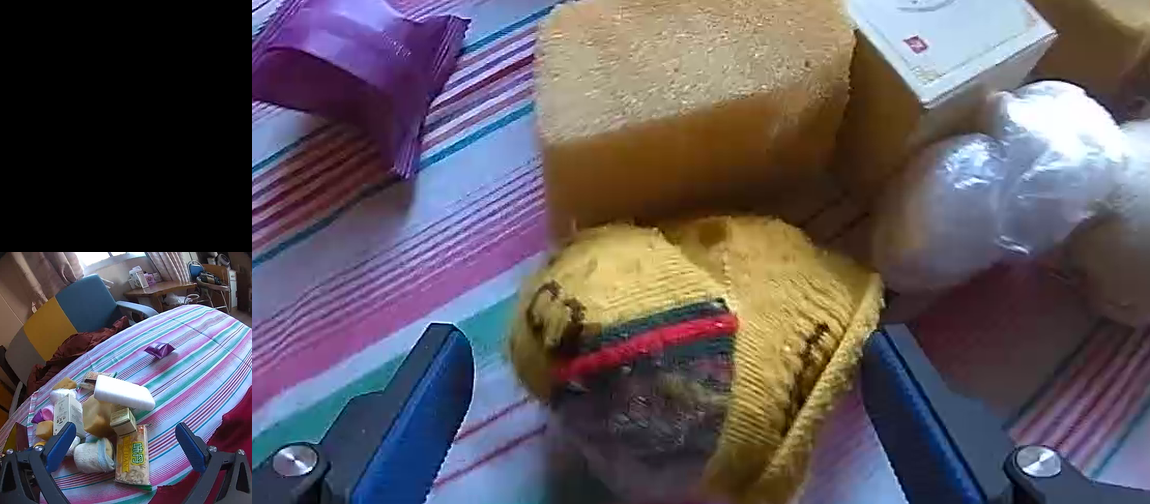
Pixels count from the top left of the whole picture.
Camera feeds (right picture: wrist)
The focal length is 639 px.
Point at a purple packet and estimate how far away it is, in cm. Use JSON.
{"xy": [350, 56], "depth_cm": 14.9}
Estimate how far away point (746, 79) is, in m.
0.121
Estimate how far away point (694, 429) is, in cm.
10.0
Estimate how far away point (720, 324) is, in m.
0.106
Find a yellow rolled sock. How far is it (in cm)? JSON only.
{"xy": [682, 368], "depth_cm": 10.1}
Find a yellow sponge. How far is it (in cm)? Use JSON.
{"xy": [692, 87], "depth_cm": 12.0}
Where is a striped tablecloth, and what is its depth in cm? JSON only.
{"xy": [288, 264], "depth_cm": 15.5}
